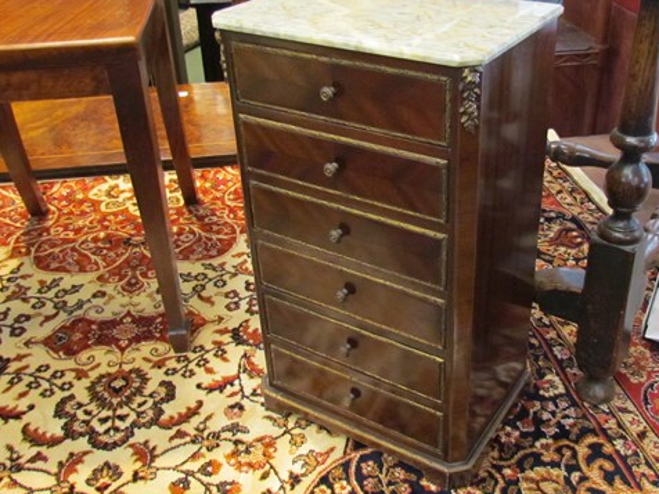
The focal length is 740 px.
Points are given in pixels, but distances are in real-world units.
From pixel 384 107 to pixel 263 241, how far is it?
308 mm

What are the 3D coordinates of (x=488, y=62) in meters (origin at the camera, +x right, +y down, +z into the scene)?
(0.17, -0.20, 0.78)

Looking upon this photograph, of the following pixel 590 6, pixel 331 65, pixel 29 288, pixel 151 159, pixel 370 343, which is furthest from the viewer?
pixel 590 6

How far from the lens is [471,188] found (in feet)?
2.73

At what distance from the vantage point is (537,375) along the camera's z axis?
4.10 feet

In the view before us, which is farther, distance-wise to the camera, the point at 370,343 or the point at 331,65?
the point at 370,343

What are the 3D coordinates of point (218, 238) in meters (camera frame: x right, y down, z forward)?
(-0.26, -0.02, 1.73)

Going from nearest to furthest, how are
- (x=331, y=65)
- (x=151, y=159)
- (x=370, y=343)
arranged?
(x=331, y=65), (x=370, y=343), (x=151, y=159)

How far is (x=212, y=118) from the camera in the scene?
7.55ft

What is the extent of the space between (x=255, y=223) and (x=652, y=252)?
27.2 inches

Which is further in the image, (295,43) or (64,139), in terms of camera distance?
(64,139)

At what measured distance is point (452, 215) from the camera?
852 millimetres

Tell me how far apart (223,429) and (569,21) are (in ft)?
5.23

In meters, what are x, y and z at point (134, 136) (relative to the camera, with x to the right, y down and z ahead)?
(-0.31, -0.17, 1.19)

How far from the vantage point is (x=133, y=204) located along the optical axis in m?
1.91

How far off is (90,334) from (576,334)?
905 mm

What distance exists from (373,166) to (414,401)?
347 mm

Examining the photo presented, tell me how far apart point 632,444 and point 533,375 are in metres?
0.21

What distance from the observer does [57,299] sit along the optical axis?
61.5 inches

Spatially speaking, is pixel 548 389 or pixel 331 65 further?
pixel 548 389

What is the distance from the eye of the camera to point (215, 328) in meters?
1.44

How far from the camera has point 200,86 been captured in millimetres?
2564

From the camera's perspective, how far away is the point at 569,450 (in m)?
1.09
